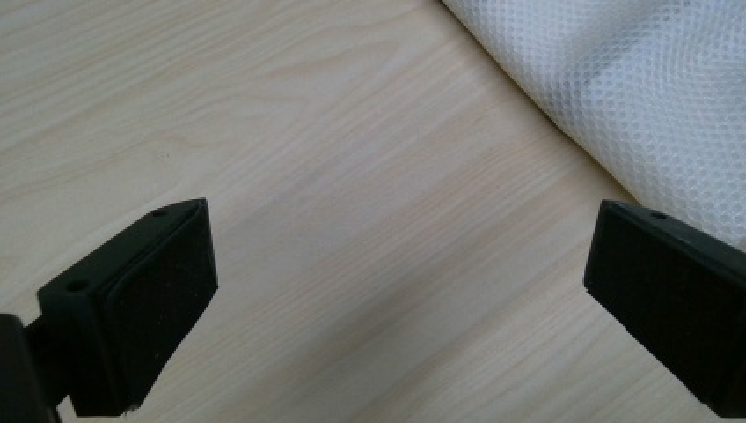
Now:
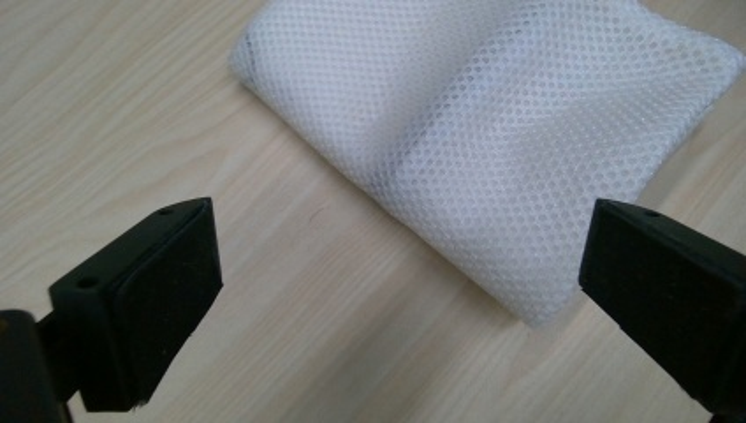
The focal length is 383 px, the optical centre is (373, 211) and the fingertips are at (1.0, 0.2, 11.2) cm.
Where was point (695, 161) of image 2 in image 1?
out of view
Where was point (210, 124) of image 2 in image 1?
[386, 16]
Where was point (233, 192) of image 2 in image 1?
[402, 82]
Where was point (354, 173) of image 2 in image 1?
[532, 83]
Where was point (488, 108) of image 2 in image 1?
[698, 36]
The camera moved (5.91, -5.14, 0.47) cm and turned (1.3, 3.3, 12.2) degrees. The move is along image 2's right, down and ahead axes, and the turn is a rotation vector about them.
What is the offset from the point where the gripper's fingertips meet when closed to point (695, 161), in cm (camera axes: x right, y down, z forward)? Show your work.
Match in image 1: out of view, so can't triangulate
Depth by eye: about 19.1 cm
Right of the camera: about 16.3 cm
Down from the camera: about -2.5 cm
Offset = (right, down, depth) - fingertips = (16.3, -2.5, 19.1) - (1.0, 0.2, 11.2) = (15.3, -2.7, 7.9) cm
Is that point where the fingertips would close? no
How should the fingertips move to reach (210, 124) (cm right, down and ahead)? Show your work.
Match in image 1: (386, 16)
Lens distortion: small
Corrected for the turn = (386, 16) rotated by (-1.3, -3.3, -12.2) degrees = (324, 30)
Disparity in x = 324 - 210 = 114 px
Pixels from centre = 324 - 373 = -49 px
Depth = (focal length * move right - pixels from centre * move ahead) / disparity = (383 * 5.91 - (-49) * 0.47) / 114 = (2263.53 - (-23.03)) / 114 = 2286.56 / 114 = 20.1 cm
Right of the camera = (x - centre x) * depth / focal length = (210 - 373) * 20.1 / 383 = -8.6 cm
Down from the camera = (y - centre y) * depth / focal length = (124 - 211) * 20.1 / 383 = -4.6 cm
Offset = (right, down, depth) - fingertips = (-8.6, -4.6, 20.1) - (1.0, 0.2, 11.2) = (-9.6, -4.8, 8.9) cm
Is that point where the fingertips would close? no
